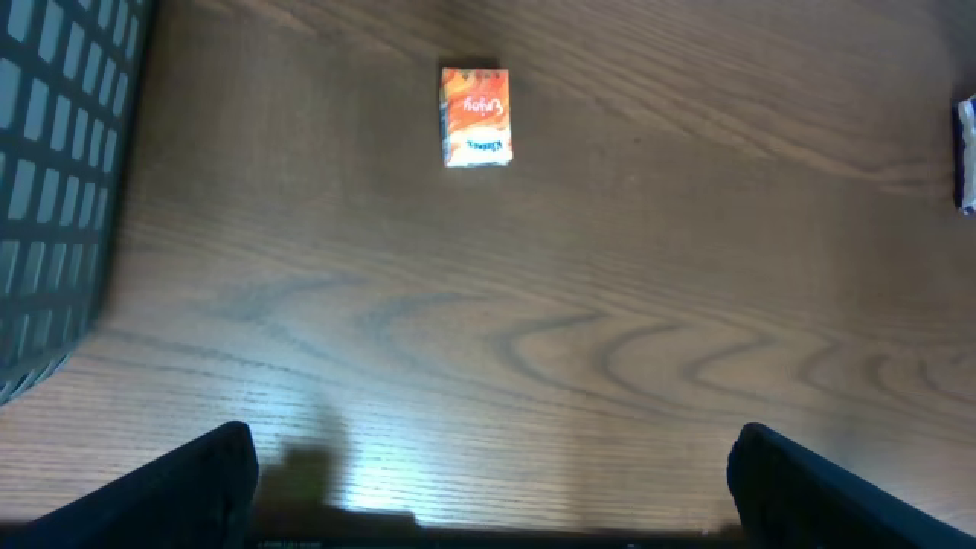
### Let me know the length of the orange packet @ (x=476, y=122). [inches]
3.0

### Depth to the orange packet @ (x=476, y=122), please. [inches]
15.3

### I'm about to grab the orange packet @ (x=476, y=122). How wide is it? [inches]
2.1

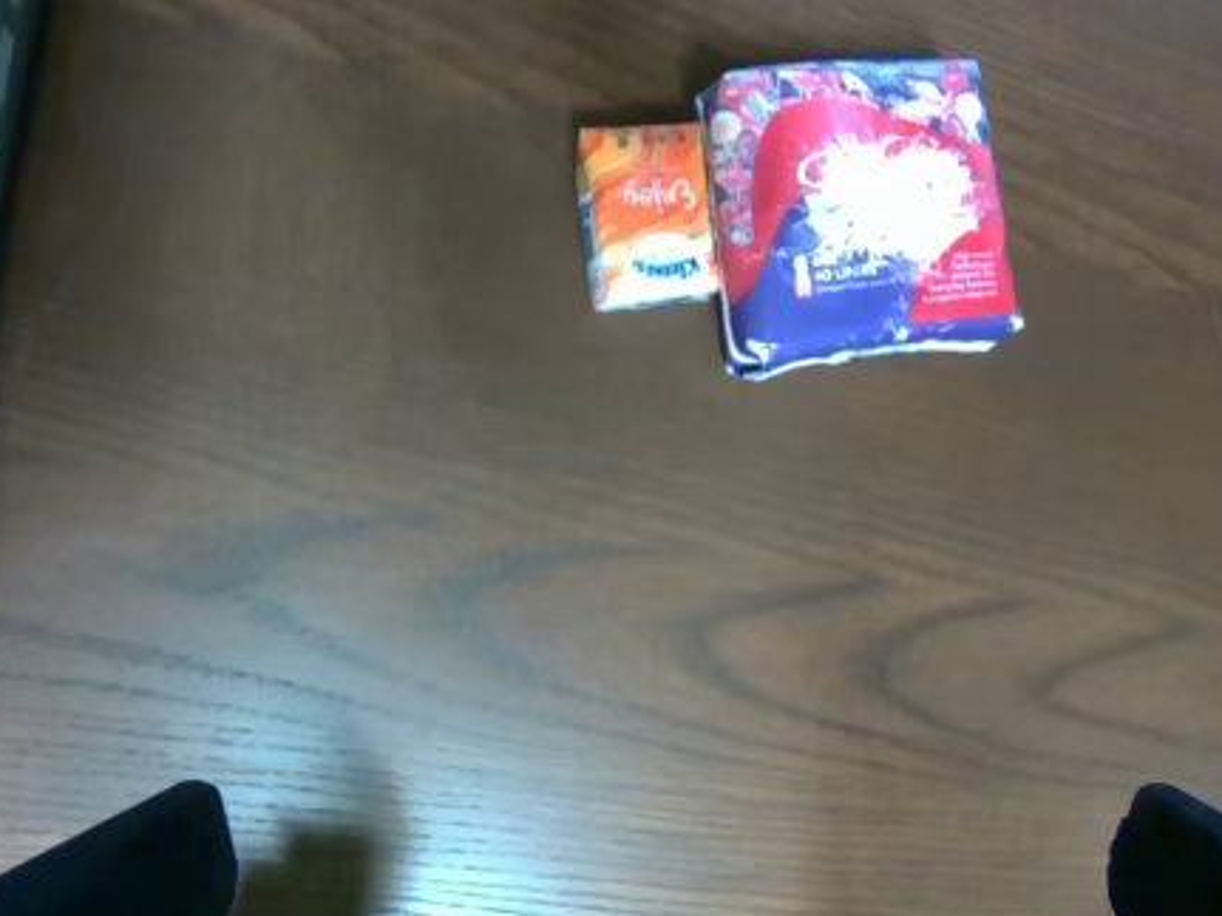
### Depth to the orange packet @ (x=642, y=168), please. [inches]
15.3

